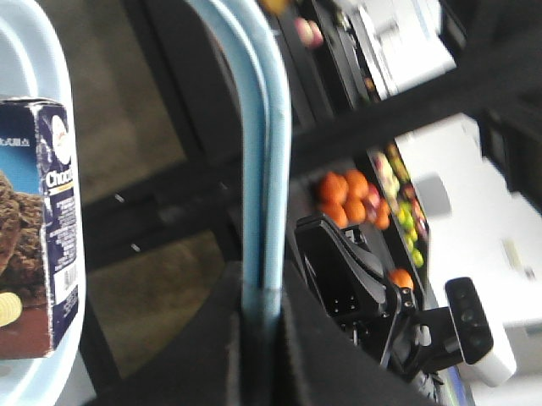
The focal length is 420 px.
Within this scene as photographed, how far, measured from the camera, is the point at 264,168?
0.086 metres

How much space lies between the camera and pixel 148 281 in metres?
0.932

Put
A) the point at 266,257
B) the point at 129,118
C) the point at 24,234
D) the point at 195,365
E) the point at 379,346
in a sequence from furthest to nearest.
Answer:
the point at 129,118
the point at 379,346
the point at 24,234
the point at 266,257
the point at 195,365

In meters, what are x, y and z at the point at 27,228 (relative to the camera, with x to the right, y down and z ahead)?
(-0.111, 0.021, 0.200)

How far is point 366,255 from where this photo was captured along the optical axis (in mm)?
312

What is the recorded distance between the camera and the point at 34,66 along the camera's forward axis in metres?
0.235

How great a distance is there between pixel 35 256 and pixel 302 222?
0.168m

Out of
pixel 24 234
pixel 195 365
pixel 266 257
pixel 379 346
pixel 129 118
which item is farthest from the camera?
pixel 129 118

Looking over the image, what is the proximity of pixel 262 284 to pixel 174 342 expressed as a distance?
0.076 ft

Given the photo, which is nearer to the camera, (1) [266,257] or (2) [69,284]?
(1) [266,257]

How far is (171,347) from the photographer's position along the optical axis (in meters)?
0.067

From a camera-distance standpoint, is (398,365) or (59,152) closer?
(59,152)

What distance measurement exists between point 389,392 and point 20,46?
9.96 inches

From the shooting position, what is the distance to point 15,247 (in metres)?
0.200

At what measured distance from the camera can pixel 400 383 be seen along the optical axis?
6.2cm

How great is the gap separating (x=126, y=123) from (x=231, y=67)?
0.886 meters

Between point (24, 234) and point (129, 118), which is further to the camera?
point (129, 118)

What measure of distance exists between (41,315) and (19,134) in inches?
3.48

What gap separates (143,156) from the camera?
2.990 feet

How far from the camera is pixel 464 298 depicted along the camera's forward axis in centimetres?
30.6

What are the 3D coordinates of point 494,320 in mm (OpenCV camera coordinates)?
(164, 96, 298)

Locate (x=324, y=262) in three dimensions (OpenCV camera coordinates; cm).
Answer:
(4.5, 5.6, 29.8)

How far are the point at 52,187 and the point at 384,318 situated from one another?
23.0cm
